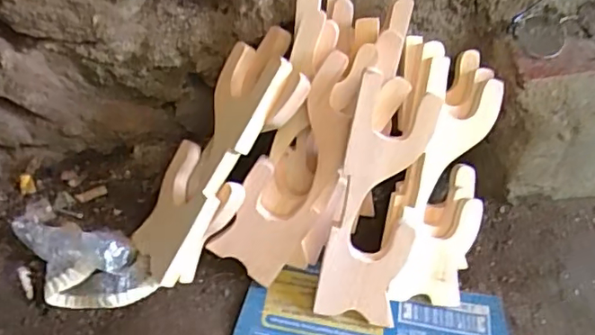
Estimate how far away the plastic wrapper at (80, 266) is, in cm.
51.5
